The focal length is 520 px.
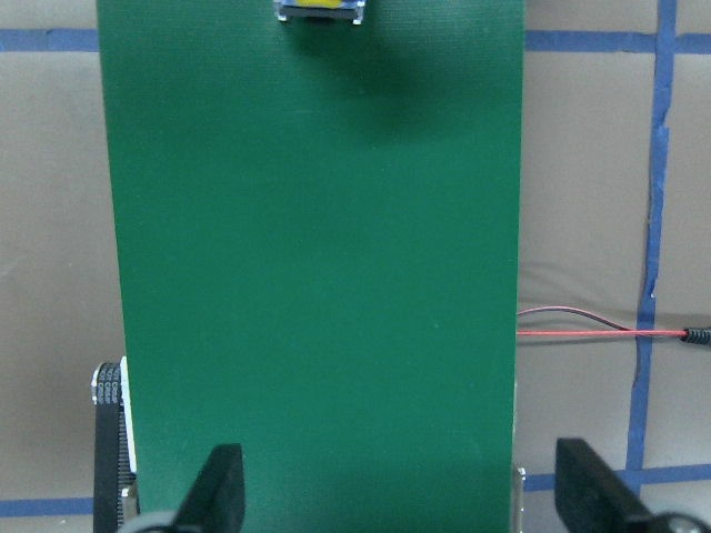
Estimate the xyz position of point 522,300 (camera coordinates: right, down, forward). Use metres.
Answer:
(0.088, 0.018, 0.275)

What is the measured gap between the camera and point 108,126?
17.9 cm

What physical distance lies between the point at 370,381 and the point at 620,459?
0.183 metres

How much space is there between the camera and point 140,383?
0.639 feet

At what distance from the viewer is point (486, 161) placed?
0.188 meters

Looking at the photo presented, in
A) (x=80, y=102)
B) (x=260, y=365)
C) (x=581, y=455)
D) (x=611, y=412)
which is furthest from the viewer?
(x=611, y=412)

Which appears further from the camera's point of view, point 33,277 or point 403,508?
point 33,277

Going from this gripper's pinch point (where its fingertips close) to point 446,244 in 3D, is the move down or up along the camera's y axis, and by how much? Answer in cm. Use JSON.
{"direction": "up", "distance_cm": 6.6}

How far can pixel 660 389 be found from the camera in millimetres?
287

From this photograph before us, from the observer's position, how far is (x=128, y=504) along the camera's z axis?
207mm

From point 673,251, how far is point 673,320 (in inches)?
1.50

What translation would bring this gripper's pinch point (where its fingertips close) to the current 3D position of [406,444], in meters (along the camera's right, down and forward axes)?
(0.007, 0.013, 0.045)

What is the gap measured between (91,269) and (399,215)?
165mm

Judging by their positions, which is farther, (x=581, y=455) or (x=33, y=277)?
(x=33, y=277)

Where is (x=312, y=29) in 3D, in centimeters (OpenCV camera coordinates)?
(-1.6, -8.3, 18.0)

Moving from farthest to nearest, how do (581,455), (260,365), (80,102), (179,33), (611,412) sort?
(611,412) > (80,102) > (260,365) > (179,33) > (581,455)

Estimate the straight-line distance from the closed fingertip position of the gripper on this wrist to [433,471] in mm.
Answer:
57

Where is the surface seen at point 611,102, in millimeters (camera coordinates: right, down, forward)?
(129, -83, 262)

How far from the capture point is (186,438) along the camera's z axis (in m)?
0.200

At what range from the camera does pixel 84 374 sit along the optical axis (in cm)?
26.6

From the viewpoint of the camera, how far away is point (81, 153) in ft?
0.819

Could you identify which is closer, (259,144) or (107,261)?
(259,144)

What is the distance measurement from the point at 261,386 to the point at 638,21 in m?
0.251

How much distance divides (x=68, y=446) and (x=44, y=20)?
8.38 inches

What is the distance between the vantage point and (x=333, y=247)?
191mm

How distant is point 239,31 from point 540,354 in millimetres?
216

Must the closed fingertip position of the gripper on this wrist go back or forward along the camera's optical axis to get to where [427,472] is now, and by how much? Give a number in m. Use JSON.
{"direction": "forward", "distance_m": 0.048}
